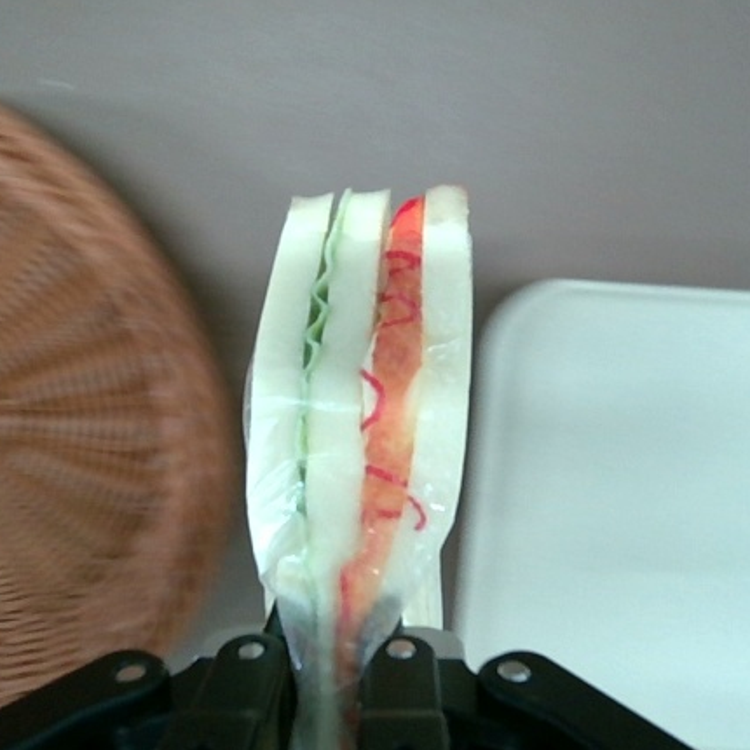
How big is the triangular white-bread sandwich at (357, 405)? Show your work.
Actual size ≈ 9.8 cm
Opposite edges: (345, 690), (366, 195)
Apparent size = √((366 - 345)² + (690 - 195)²) = 495 px
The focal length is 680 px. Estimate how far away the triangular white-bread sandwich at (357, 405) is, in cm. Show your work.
Distance = focal length · actual size / apparent size = 680 · 9.8 / 495 = 13.5 cm
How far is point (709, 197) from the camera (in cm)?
28.4
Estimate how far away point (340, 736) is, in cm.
11.3
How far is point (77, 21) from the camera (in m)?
0.267
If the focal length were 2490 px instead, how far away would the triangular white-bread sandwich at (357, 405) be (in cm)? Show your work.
Distance = focal length · actual size / apparent size = 2490 · 9.8 / 495 = 49.3 cm
